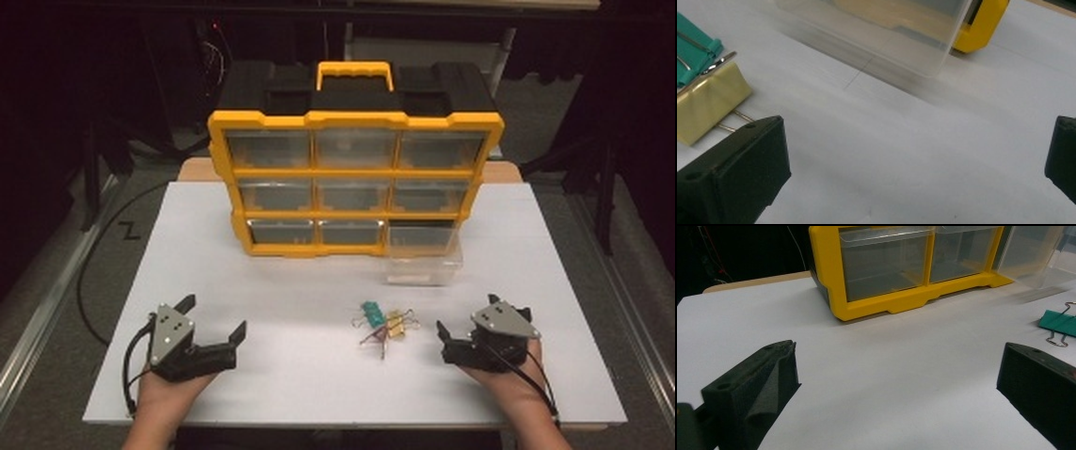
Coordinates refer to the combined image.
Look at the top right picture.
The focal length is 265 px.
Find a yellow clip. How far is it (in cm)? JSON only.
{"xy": [698, 104], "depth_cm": 11.9}
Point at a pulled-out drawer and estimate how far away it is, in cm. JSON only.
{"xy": [881, 14], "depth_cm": 13.8}
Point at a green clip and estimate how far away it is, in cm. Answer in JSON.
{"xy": [677, 47], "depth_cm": 14.2}
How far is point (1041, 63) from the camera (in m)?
0.243
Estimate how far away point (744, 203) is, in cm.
6.2
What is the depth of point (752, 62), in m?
0.168
